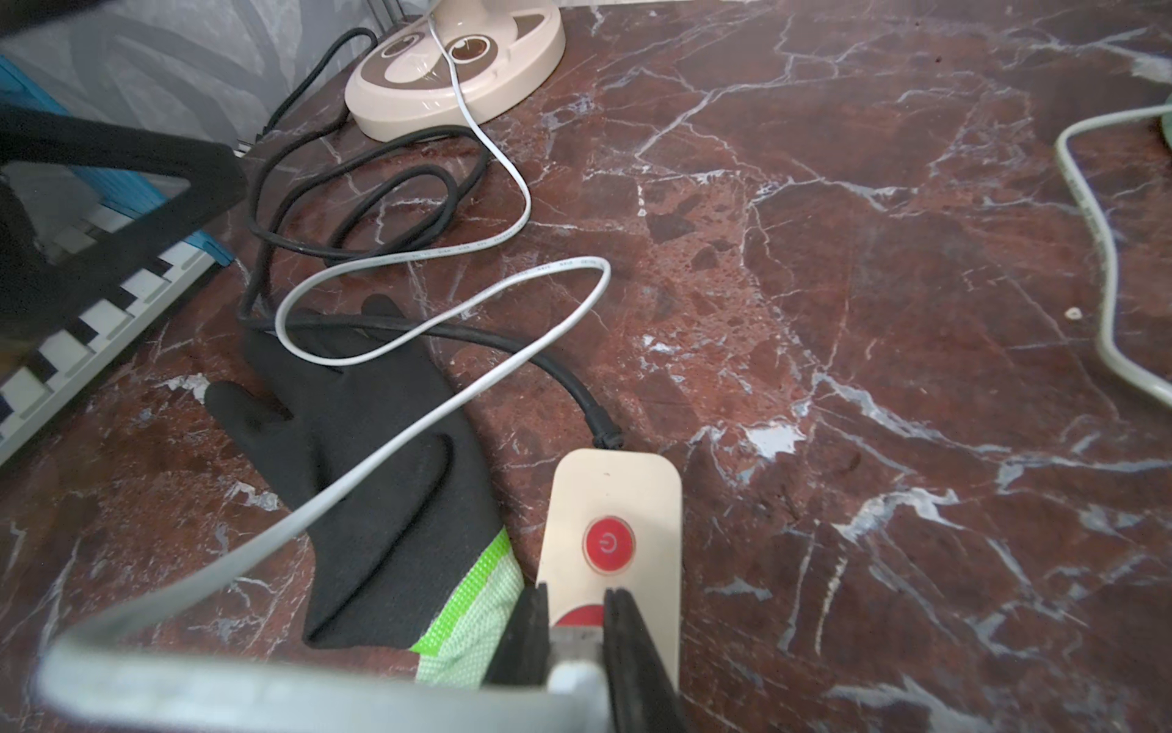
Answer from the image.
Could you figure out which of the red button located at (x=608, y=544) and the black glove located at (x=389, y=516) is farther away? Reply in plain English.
Depth comparison of the red button located at (x=608, y=544) and the black glove located at (x=389, y=516): the farther is the black glove.
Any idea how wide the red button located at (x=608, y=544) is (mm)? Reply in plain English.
The real width of the red button located at (x=608, y=544) is roughly 17 millimeters.
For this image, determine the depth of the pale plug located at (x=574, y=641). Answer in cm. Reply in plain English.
Seen from the camera, the pale plug located at (x=574, y=641) lies at a depth of 7.9 centimeters.
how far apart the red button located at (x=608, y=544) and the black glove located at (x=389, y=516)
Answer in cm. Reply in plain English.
The straight-line distance between the red button located at (x=608, y=544) and the black glove located at (x=389, y=516) is 9.3 centimeters.
